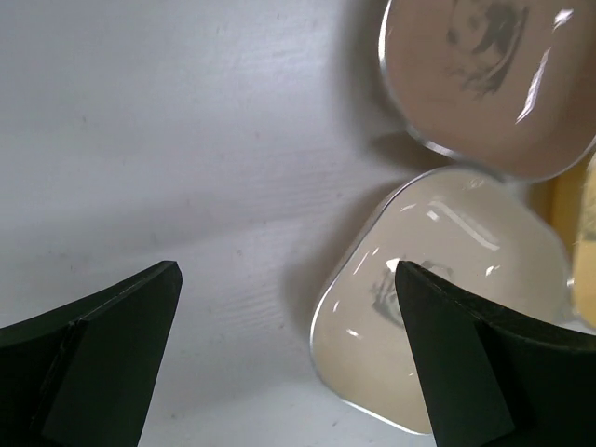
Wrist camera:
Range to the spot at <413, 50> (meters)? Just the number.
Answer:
0.20
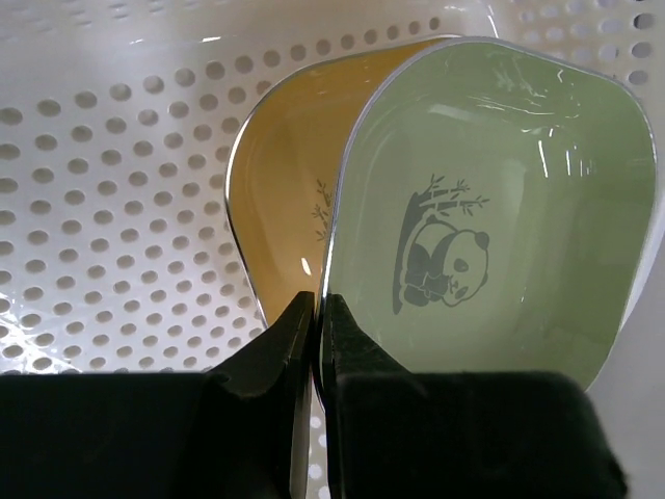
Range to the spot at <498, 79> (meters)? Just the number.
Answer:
0.17
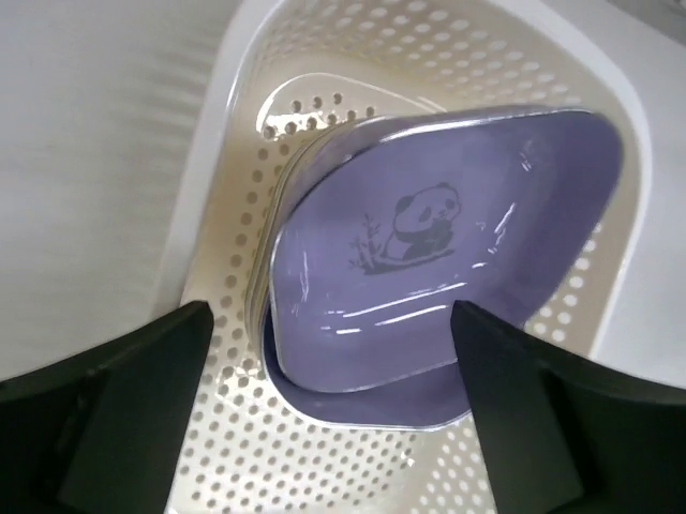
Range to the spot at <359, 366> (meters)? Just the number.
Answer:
0.20
